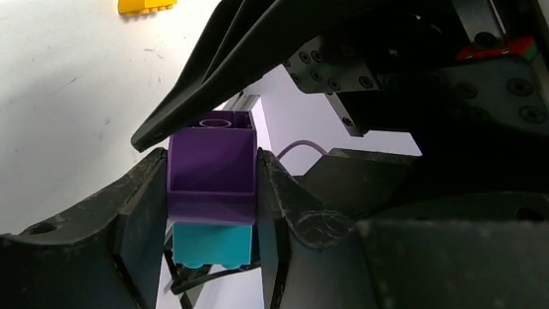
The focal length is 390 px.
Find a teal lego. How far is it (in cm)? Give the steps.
Pixel: (210, 244)
Endpoints: (172, 245), (250, 247)
Apparent size = √((250 − 172)² + (247 − 245)²) = 78 px
Physical size ≈ 3.1 cm
Distance from the camera = focal length × physical size ÷ apparent size = 390 × 3.1 ÷ 78 = 15.5 cm
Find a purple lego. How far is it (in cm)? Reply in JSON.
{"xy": [211, 175], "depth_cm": 13.8}
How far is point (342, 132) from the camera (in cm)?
73.2
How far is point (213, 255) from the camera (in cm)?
15.7
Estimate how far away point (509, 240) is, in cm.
3.3
